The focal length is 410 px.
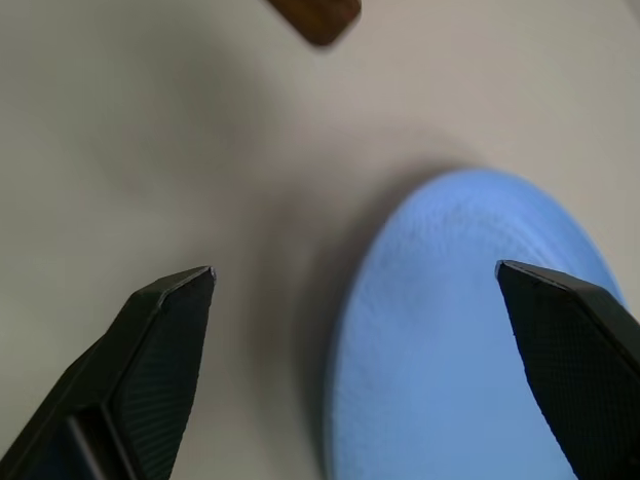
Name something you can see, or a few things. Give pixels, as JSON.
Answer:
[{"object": "blue plate", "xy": [463, 343]}]

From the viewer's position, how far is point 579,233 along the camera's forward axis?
246mm

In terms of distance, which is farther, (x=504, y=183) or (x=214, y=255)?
(x=504, y=183)

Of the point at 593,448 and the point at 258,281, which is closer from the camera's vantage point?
the point at 593,448

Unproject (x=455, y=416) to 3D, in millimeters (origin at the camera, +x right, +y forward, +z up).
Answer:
(59, 175, -77)

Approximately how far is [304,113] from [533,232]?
148mm

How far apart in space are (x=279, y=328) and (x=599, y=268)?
214 mm

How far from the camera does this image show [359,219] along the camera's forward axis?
0.576ft

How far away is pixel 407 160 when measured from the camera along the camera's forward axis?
0.202 m

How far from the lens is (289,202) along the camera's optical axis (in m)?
0.160

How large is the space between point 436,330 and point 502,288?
0.084 metres

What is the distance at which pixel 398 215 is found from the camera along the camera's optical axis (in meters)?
0.166

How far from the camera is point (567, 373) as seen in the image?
0.247 ft

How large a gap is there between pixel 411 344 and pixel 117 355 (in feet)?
0.423

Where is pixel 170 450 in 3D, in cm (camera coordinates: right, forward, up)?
(-2.7, 7.2, -3.8)

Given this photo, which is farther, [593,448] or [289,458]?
[289,458]

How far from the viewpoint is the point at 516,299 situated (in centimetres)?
9.4

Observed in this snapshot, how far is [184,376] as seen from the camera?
79mm
